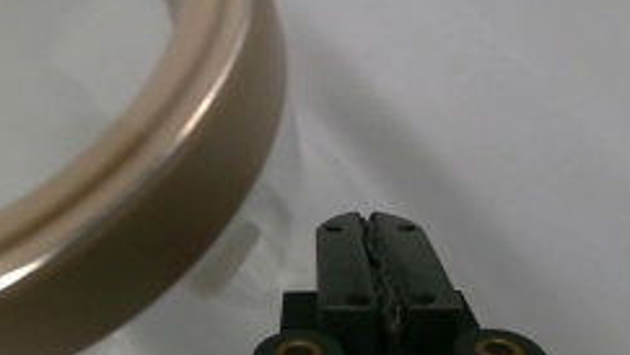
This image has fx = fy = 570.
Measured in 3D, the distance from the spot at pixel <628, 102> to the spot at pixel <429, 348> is 12.5 centimetres.
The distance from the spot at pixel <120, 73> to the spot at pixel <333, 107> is 6.9 centimetres.
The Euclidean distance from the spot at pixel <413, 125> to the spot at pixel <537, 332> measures 6.7 centimetres.
